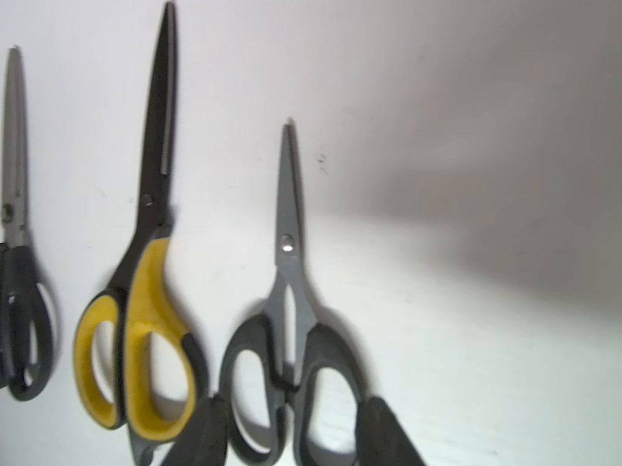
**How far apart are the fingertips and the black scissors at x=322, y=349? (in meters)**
0.041

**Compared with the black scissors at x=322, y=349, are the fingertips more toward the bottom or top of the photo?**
bottom

